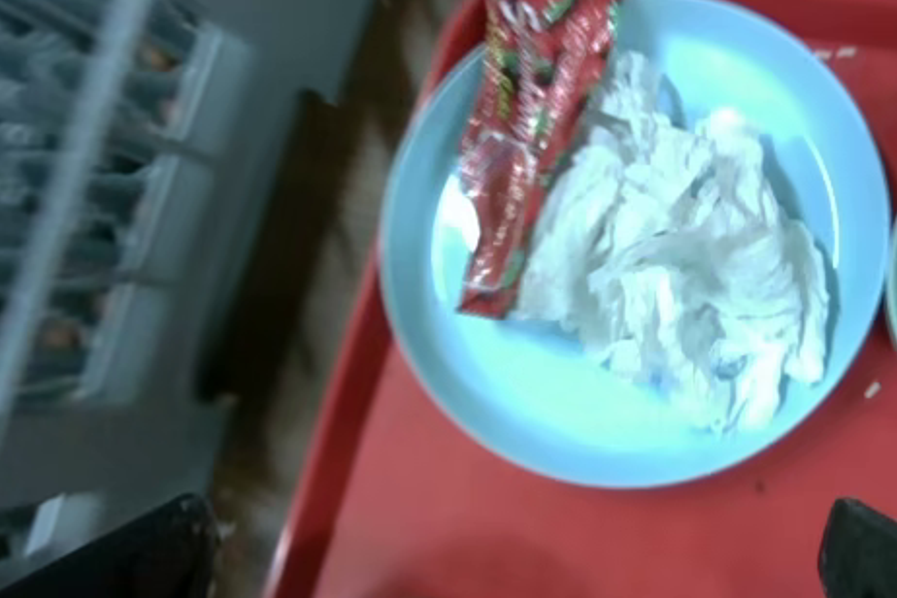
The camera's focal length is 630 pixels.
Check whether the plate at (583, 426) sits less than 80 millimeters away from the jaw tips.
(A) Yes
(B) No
(B) No
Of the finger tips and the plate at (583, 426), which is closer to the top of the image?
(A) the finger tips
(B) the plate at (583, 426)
(B) the plate at (583, 426)
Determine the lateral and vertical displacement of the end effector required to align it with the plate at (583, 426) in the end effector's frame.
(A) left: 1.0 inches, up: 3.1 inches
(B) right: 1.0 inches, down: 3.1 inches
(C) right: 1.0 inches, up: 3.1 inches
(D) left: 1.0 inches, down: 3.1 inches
(B) right: 1.0 inches, down: 3.1 inches
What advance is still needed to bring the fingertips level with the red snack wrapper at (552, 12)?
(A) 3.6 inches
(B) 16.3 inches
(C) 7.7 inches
(C) 7.7 inches
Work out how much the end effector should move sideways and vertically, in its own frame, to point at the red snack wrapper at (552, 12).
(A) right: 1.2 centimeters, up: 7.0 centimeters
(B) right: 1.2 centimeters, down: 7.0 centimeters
(A) right: 1.2 centimeters, up: 7.0 centimeters
